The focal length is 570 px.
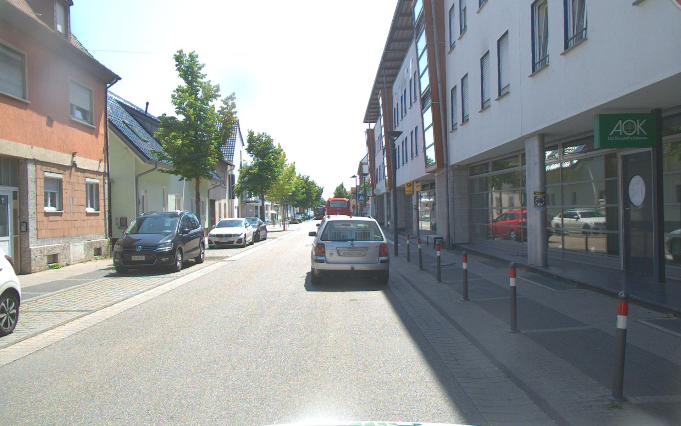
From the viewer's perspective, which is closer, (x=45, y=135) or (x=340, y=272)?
(x=340, y=272)

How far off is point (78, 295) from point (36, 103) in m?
8.15

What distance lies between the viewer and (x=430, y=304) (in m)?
9.57

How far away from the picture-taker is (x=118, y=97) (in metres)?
34.3

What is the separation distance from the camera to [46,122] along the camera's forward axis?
18.0m

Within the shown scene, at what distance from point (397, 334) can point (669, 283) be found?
200 inches

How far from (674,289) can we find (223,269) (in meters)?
11.7

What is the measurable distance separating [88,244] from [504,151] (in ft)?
49.1

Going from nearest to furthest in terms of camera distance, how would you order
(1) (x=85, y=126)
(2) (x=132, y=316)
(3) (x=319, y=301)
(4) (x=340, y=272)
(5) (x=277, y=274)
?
(2) (x=132, y=316), (3) (x=319, y=301), (4) (x=340, y=272), (5) (x=277, y=274), (1) (x=85, y=126)

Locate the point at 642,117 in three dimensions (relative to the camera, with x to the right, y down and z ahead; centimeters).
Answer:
(504, -149, 972)

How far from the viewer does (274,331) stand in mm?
7484

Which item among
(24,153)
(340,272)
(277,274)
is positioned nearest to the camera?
(340,272)

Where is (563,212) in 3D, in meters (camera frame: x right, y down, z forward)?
(5.30, 0.06, 13.96)

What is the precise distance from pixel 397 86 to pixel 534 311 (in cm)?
3163

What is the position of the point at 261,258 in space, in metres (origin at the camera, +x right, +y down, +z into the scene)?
(-3.02, 1.66, 20.40)

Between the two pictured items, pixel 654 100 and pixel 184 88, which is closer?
pixel 654 100

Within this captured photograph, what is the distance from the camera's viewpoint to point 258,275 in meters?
14.7

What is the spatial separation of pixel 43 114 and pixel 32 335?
1190cm

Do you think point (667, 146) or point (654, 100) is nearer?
point (654, 100)

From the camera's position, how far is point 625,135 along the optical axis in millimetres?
9725

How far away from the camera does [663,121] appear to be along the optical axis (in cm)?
1018

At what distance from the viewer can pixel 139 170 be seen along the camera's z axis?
2705 centimetres

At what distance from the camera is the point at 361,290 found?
11.3 m
